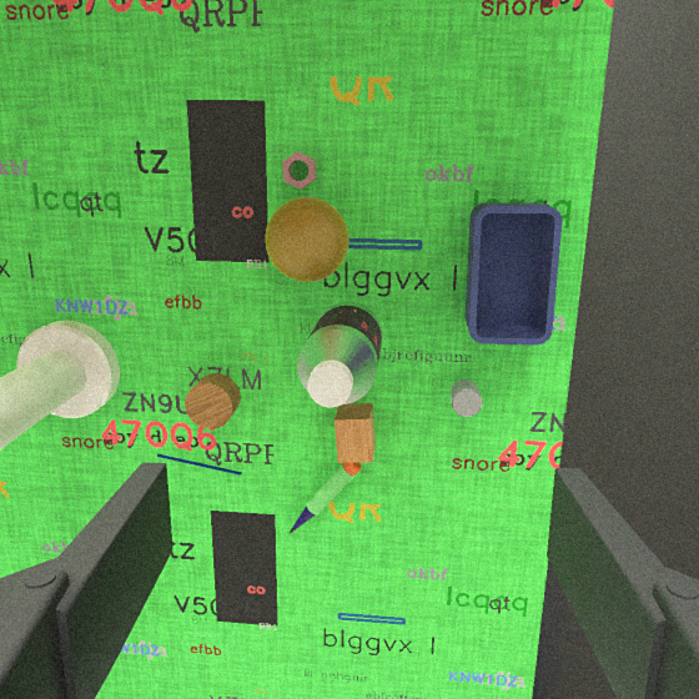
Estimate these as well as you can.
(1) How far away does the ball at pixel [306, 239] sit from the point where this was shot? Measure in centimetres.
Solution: 47.2 centimetres, roughly.
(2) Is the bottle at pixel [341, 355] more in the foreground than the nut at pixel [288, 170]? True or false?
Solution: true
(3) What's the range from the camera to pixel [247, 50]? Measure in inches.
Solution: It's 19.7 inches away.
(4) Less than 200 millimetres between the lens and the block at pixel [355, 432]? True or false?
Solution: false
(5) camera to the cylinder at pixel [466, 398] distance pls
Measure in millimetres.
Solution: Roughly 537 millimetres from the viewpoint.
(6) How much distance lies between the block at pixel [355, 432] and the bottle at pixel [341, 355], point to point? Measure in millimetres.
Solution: About 121 millimetres.
